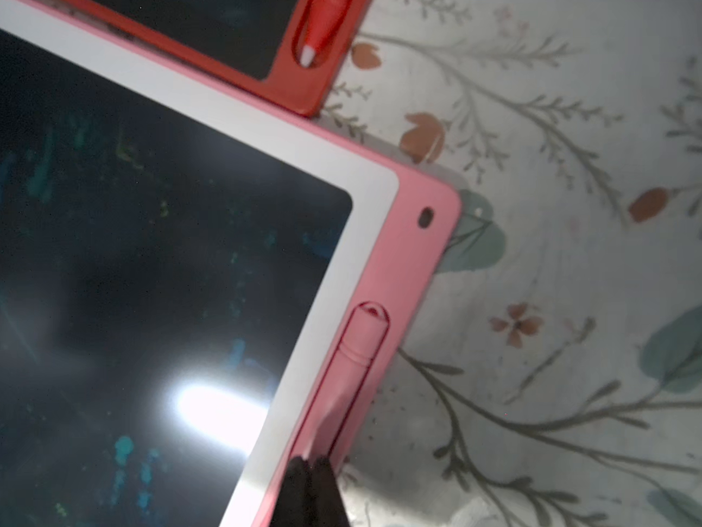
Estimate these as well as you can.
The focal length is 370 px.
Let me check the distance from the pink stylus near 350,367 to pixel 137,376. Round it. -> Close to 6 cm.
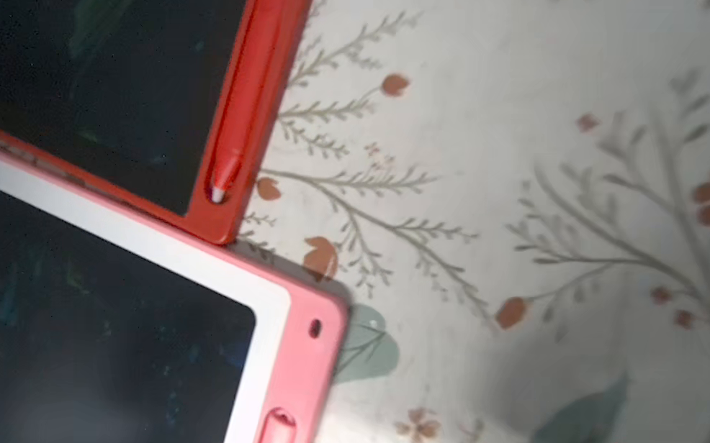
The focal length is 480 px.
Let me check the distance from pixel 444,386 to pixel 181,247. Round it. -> Close to 8 cm.
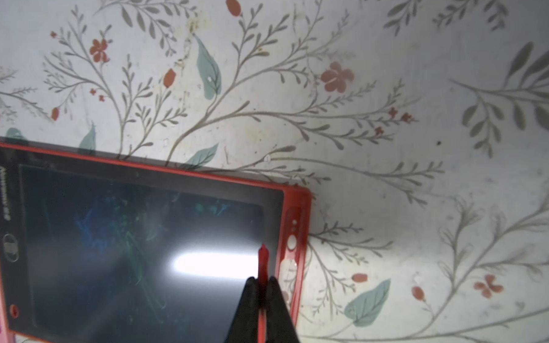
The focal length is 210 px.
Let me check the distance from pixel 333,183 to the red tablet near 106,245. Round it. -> Close to 15 cm.
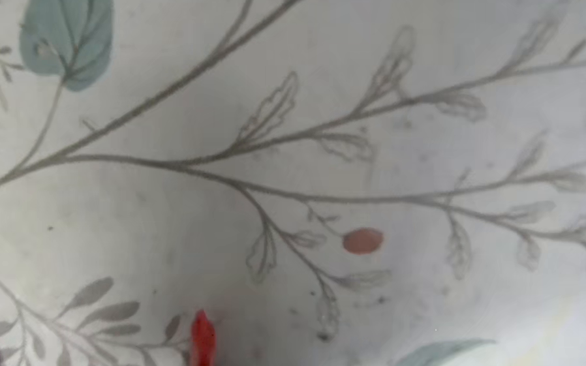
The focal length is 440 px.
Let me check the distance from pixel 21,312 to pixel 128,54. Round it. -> Close to 6 cm.
